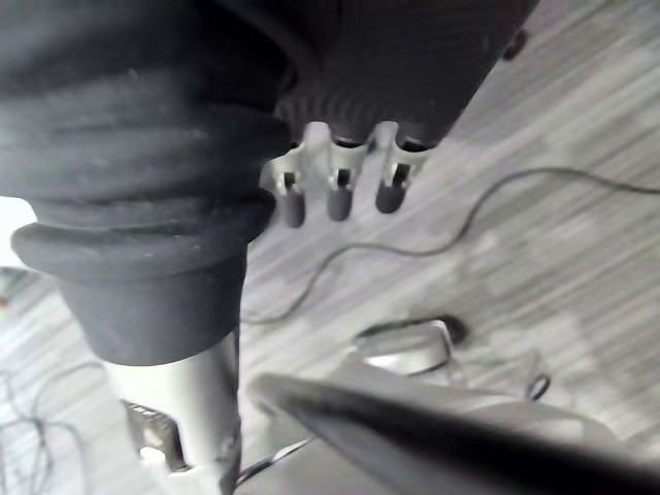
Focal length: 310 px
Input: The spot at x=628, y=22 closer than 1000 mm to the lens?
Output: yes
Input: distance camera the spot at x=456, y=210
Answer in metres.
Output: approx. 0.616 m
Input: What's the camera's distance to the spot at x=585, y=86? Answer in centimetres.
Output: approx. 60.3 cm
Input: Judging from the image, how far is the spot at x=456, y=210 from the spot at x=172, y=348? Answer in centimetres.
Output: approx. 62.6 cm
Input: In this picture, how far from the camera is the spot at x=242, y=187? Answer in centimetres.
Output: approx. 6.1 cm
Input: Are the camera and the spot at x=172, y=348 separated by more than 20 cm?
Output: no
